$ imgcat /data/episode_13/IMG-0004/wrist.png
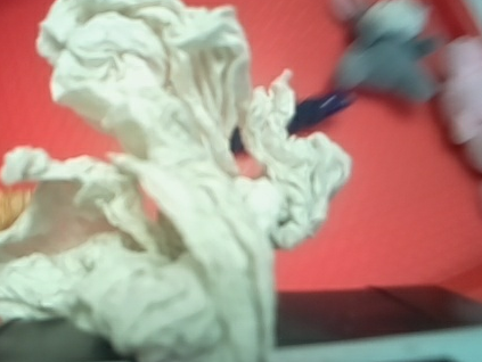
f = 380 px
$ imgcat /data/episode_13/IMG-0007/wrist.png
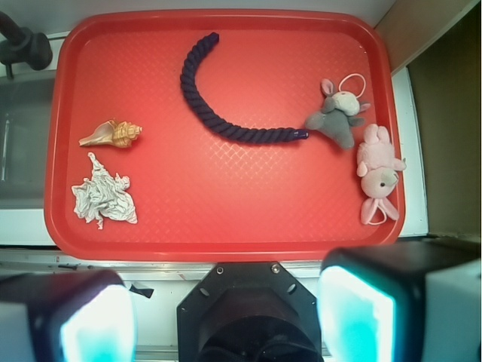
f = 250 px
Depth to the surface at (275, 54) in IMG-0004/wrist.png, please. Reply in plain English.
The distance between the lens and the surface at (275, 54) in IMG-0004/wrist.png is 26.2 centimeters.
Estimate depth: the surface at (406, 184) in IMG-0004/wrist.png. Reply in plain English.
The surface at (406, 184) in IMG-0004/wrist.png has a depth from the camera of 25.6 centimeters.
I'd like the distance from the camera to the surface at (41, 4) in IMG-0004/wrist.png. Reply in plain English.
Along the camera's viewing axis, the surface at (41, 4) in IMG-0004/wrist.png is 25.6 centimeters out.
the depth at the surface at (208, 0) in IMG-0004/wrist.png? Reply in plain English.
The distance between the lens and the surface at (208, 0) in IMG-0004/wrist.png is 26.6 centimeters.
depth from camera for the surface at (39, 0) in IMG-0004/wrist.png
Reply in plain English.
Along the camera's viewing axis, the surface at (39, 0) in IMG-0004/wrist.png is 25.5 centimeters out.
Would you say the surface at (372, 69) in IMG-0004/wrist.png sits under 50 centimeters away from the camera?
Yes
